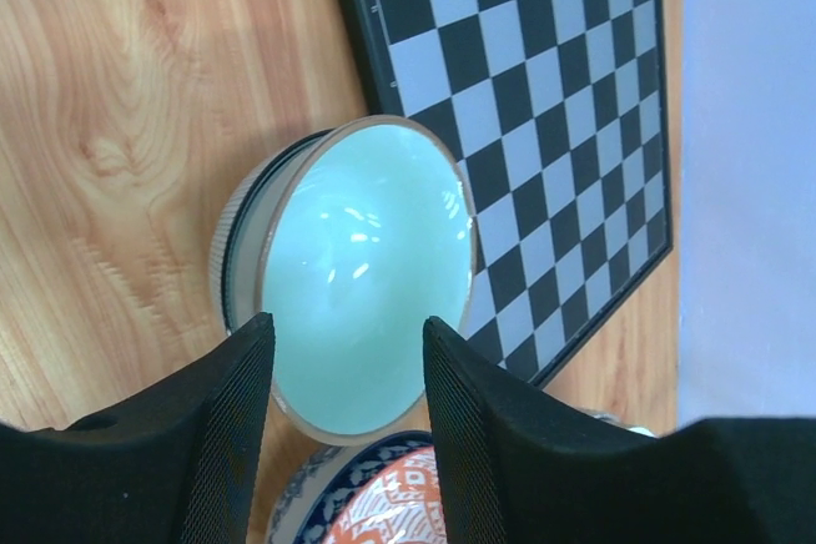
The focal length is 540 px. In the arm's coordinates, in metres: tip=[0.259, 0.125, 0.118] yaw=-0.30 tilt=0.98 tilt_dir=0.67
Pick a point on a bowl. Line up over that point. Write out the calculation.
Bowl: at (344, 241)
Going straight down, the gripper lands at: (185, 277)
Offset right in the picture: about 0.053 m
Offset up in the picture: about 0.017 m
Picture right, in the arm's axes = (cos(yaw), sin(yaw)) = (cos(-0.30), sin(-0.30)) = (0.955, -0.296)
Picture up, in the arm's axes = (-sin(yaw), cos(yaw)) = (0.296, 0.955)
Move = offset right * picture right + offset up * picture up = 0.053 * (0.955, -0.296) + 0.017 * (0.296, 0.955) = (0.056, 0.001) m
New position = tip + move = (0.259, 0.125) + (0.056, 0.001) = (0.315, 0.126) m
Length of the move = sqrt(0.056^2 + 0.001^2) = 0.056 m
Already lined up (within 0.02 m)? 0.056 >= 0.02, so no
